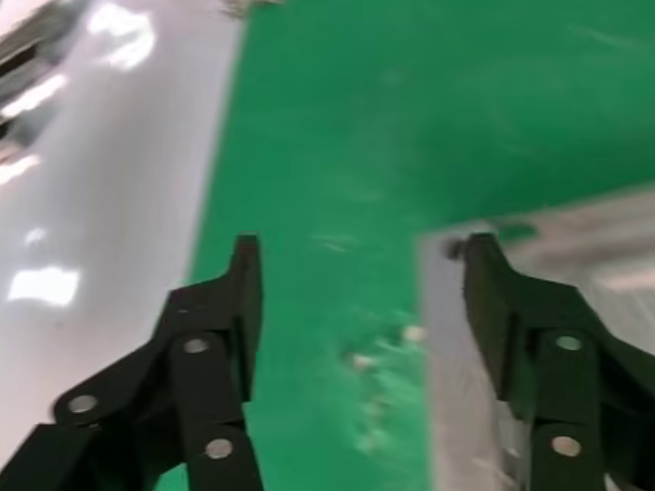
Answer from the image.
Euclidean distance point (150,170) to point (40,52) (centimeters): 23
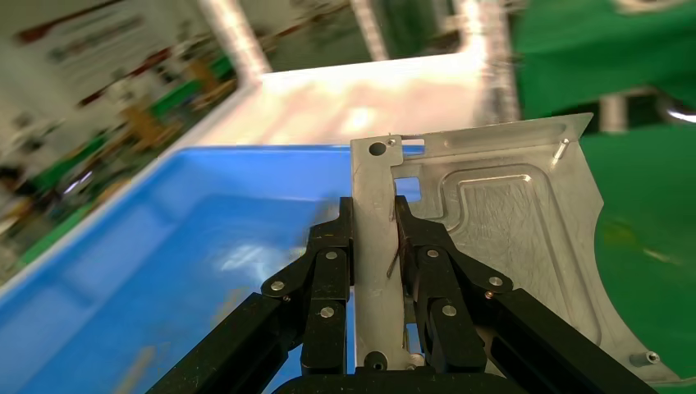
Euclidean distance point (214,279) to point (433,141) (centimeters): 29
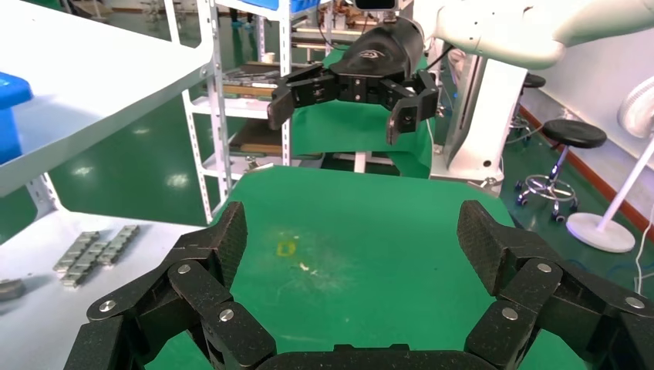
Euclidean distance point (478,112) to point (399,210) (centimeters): 139
